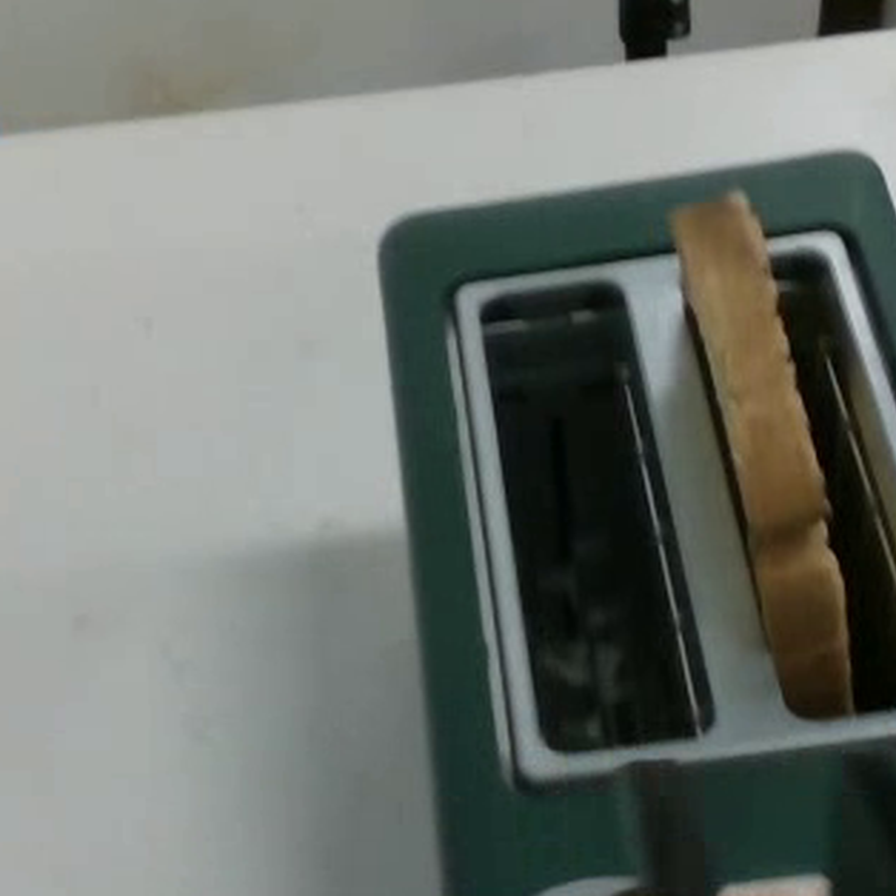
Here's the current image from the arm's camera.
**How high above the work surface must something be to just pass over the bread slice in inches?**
Its top is 8.4 in up.

